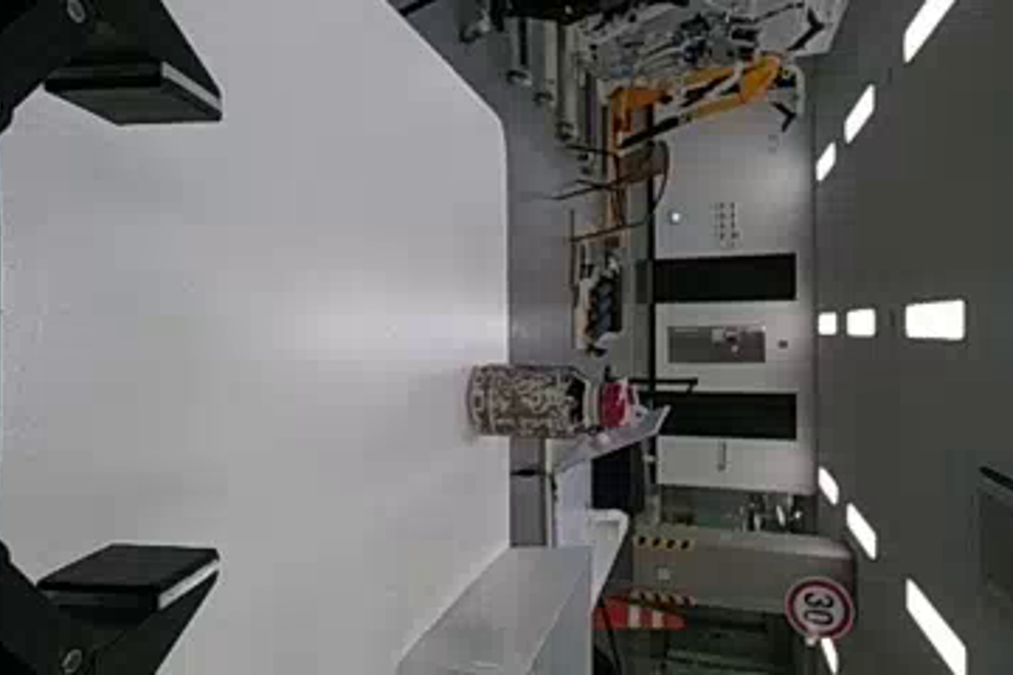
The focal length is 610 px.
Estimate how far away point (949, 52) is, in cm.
432.1
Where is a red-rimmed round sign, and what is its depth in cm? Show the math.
Location: (823, 611)
Edge pixels: (820, 577), (820, 637)
Size in the image = 637 - 577 = 60 px
Actual size: about 43.3 cm
Depth = focal length * actual size / size in the image = 610 * 43.3 / 60 = 440.2 cm
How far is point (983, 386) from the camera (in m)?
3.792
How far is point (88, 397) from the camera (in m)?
0.208
